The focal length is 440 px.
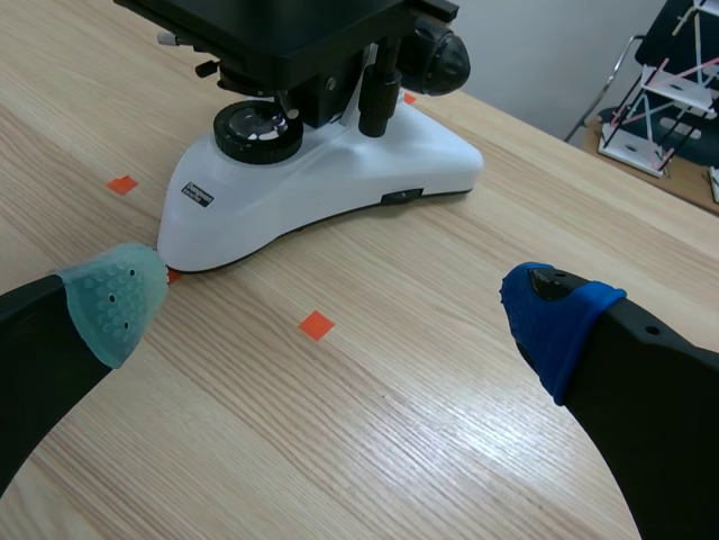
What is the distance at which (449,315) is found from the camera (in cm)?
35.5

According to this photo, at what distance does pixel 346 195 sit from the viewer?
37.0 cm

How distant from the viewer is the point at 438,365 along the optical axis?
32.7 cm

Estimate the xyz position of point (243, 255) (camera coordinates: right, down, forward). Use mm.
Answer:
(-95, -9, 338)

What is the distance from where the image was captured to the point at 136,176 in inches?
15.35

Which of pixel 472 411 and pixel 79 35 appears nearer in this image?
pixel 472 411

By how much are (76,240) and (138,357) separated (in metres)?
0.119

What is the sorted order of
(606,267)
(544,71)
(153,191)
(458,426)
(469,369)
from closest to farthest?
(458,426) < (469,369) < (153,191) < (606,267) < (544,71)

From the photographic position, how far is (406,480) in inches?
10.80

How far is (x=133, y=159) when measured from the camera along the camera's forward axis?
402 mm

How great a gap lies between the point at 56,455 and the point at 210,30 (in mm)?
247

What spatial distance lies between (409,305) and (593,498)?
182 mm

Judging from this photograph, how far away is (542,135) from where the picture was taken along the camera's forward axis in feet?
1.784

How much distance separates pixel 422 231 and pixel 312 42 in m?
0.227

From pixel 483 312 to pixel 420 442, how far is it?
124 mm

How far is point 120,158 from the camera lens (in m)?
0.400

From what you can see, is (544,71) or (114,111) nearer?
(114,111)

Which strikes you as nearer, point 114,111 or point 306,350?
point 306,350

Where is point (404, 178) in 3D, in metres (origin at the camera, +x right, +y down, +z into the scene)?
(0.034, -0.079, 0.389)

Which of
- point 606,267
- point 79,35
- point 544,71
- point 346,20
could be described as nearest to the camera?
point 346,20

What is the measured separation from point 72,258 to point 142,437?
0.508ft

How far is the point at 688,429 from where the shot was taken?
0.220 feet

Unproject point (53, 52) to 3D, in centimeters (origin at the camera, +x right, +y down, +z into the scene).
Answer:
(-34.7, -23.8, 48.0)
